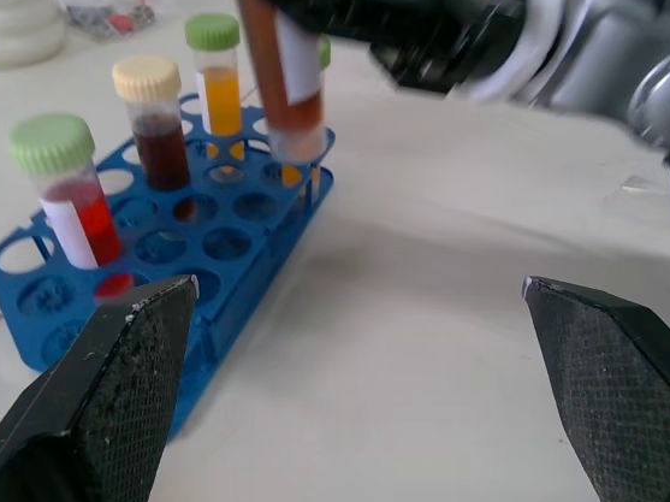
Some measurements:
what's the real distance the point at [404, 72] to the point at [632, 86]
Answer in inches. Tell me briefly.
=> Approximately 3.8 inches.
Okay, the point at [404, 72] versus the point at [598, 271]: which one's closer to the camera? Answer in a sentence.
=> That's the point at [404, 72].
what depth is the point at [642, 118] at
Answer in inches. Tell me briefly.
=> Estimated at 8.4 inches.
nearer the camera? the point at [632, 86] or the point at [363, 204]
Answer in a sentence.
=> The point at [632, 86] is closer to the camera.
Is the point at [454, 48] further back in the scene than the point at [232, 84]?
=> No.
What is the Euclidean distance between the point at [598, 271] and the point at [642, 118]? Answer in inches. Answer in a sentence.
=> I'd say 6.1 inches.
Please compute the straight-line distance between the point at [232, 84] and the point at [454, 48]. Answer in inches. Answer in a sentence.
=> The distance is about 6.9 inches.
